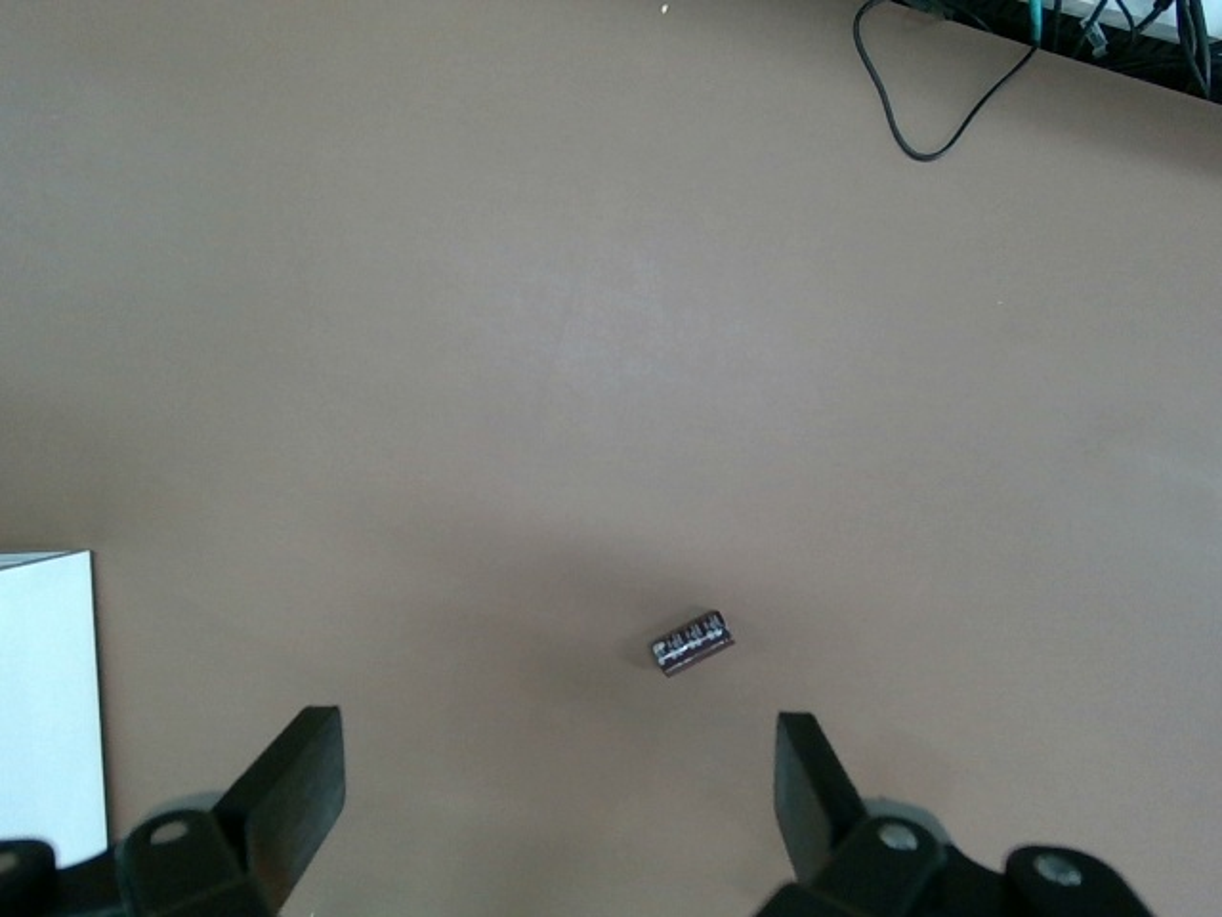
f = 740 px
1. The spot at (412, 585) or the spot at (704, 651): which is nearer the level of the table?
The spot at (412, 585)
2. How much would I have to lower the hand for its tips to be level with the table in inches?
17.3 in
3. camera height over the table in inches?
23.6 in
